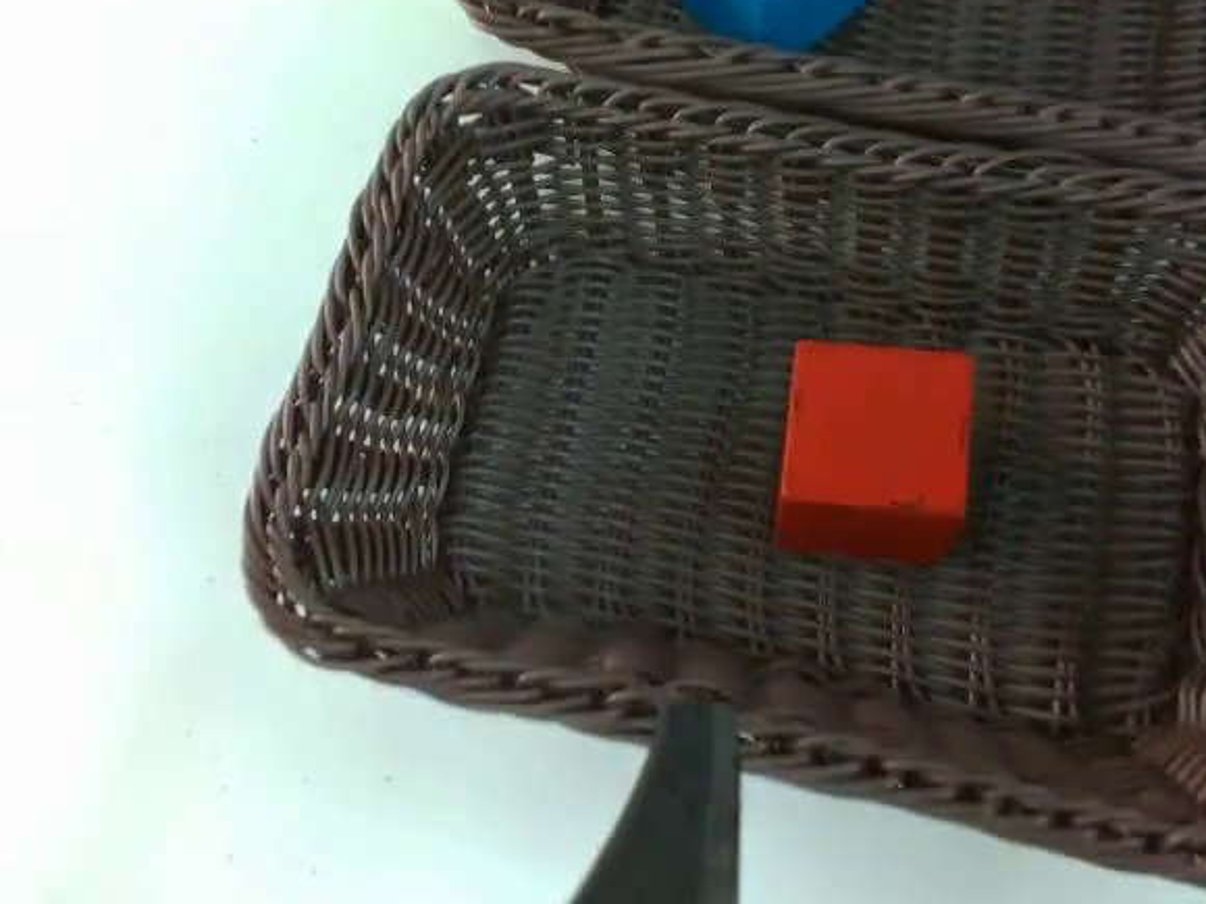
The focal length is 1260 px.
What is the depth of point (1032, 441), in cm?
39.2
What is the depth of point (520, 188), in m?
0.408
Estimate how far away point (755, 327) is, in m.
0.410
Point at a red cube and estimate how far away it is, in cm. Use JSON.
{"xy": [874, 452], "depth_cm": 34.1}
